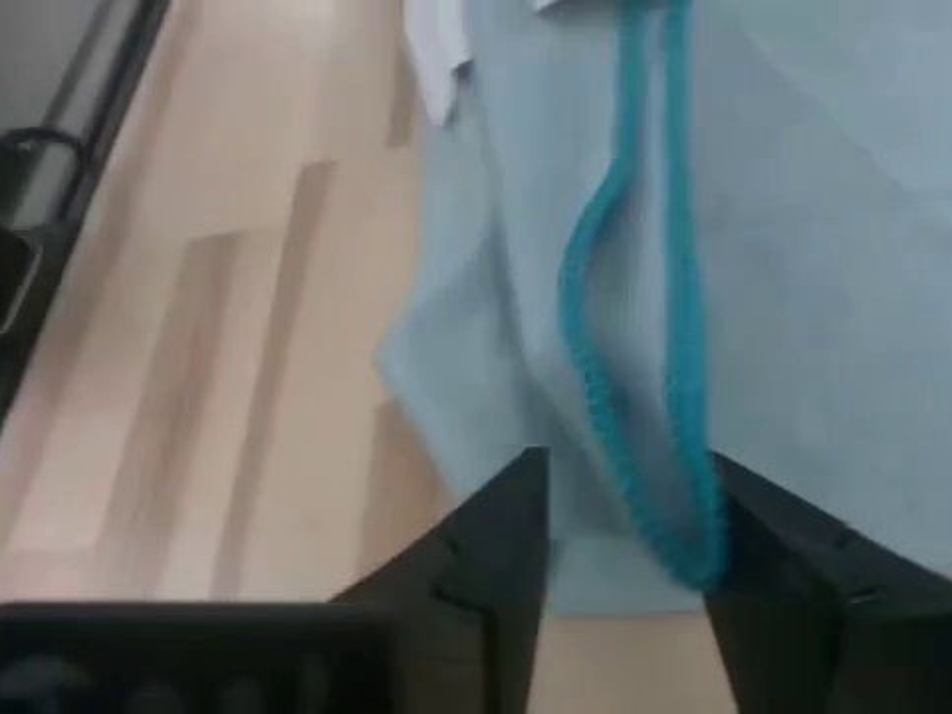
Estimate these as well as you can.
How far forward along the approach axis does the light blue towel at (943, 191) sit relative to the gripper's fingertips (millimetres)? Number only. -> 82
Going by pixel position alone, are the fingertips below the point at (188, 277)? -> yes
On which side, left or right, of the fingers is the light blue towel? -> right
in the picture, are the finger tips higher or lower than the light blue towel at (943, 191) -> lower
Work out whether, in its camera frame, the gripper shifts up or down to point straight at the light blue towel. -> up
